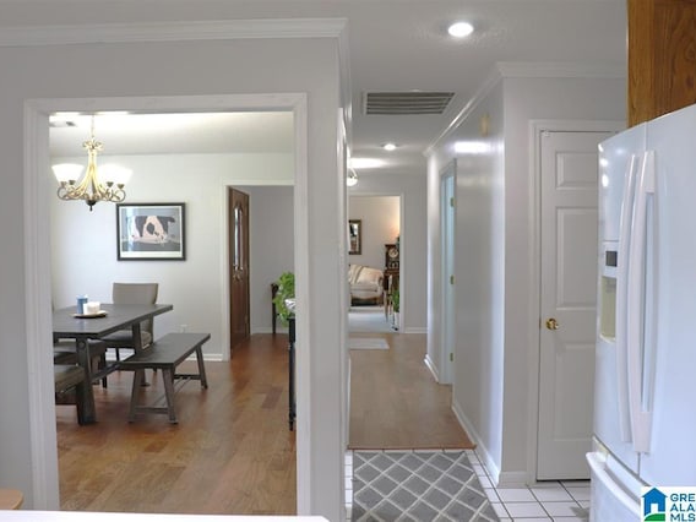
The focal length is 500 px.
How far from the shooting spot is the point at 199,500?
2711 millimetres

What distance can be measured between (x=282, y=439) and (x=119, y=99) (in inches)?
97.0

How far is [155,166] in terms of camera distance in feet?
18.5

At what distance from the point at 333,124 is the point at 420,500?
2.05m

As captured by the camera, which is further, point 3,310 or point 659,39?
point 3,310

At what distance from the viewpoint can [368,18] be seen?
213 centimetres

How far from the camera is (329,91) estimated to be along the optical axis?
2202 mm

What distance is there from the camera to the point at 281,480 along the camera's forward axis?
9.67ft

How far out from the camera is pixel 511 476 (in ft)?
9.37

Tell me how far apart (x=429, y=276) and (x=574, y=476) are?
3.04 meters

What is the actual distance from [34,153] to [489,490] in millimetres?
2951

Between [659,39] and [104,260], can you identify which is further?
[104,260]

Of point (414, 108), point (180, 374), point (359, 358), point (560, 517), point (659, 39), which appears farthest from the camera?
point (359, 358)

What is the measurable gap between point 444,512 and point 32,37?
3.06 metres

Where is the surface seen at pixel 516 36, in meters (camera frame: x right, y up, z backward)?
(0.79, 1.06, -2.35)

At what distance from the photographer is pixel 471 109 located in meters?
3.52

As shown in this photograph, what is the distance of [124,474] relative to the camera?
300 cm

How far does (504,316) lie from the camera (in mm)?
2834

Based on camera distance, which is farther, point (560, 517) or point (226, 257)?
point (226, 257)

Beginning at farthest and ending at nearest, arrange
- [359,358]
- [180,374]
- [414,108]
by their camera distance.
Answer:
[359,358] → [180,374] → [414,108]

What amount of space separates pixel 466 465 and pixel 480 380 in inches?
21.4

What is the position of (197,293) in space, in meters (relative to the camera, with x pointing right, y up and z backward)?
(-1.74, -0.38, -5.73)

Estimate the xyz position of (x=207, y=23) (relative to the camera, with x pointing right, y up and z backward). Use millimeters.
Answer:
(-613, 1035, -2157)
